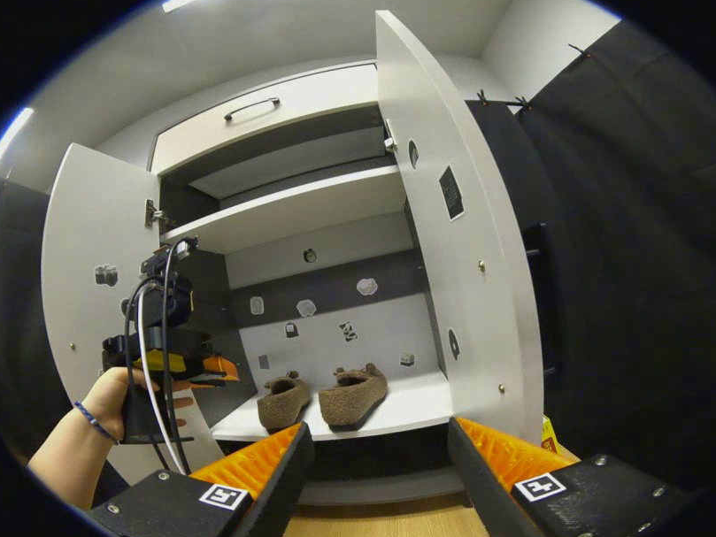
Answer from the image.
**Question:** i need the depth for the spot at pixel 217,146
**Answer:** It's 51.1 centimeters away.

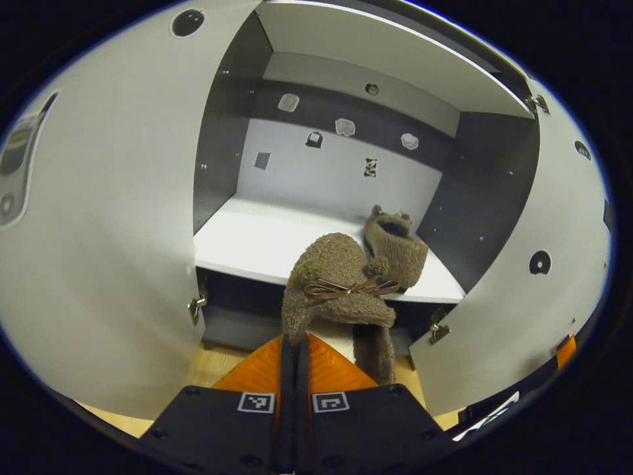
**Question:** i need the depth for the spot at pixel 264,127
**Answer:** It's 42.4 centimeters away.

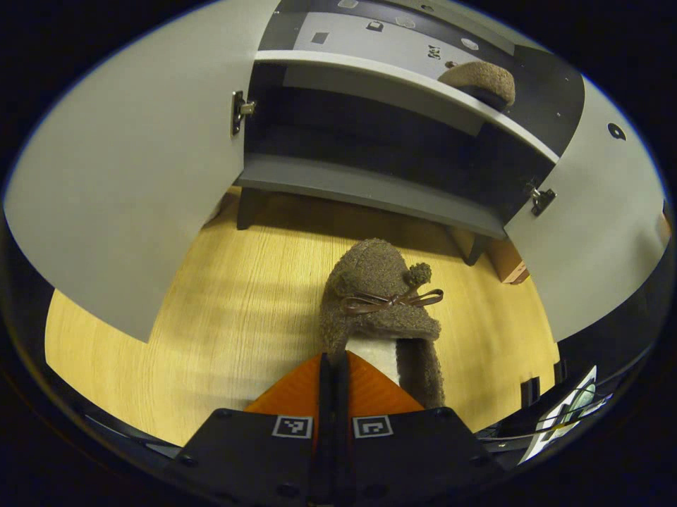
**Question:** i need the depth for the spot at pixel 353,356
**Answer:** It's 13.0 centimeters away.

